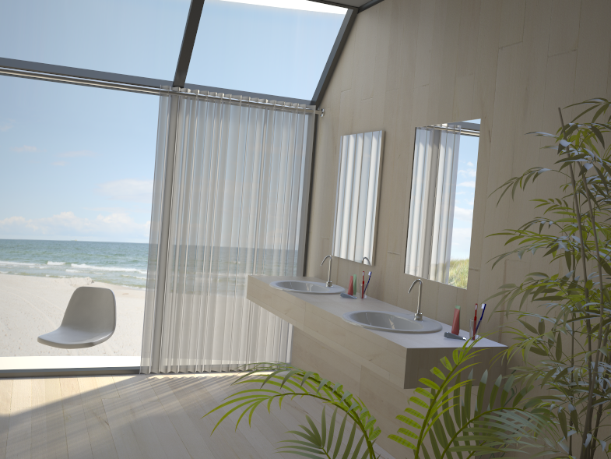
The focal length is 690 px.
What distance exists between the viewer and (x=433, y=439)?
1802mm

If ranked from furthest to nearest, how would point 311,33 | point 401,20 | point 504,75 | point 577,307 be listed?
point 311,33 > point 401,20 > point 504,75 > point 577,307

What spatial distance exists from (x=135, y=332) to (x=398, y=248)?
11967 millimetres

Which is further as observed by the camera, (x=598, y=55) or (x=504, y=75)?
(x=504, y=75)

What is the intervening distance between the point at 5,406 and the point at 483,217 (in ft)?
9.91

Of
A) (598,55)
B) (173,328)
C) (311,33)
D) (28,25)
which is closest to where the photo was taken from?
(598,55)

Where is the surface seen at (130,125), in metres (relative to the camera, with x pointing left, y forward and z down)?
(3.73, 14.83, -2.21)

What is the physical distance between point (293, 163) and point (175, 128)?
922 mm

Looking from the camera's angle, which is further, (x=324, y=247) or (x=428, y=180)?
(x=324, y=247)

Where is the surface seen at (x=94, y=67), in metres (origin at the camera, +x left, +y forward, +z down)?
(4.41, 14.58, -3.39)

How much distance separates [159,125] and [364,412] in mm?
3760

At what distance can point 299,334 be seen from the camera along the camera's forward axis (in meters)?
5.23

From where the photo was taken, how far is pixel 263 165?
17.4ft

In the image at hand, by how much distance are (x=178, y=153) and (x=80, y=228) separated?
10415 mm

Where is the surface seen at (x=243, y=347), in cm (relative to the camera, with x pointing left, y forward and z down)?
(47, 531, 90)

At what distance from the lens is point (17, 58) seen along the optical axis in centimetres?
1409

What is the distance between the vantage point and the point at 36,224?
14.4m

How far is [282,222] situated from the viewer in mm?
5317

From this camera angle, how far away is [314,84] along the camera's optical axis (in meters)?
15.3

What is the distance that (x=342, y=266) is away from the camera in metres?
4.88

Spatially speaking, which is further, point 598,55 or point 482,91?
point 482,91

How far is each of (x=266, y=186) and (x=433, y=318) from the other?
6.54 ft

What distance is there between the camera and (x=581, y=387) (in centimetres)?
196
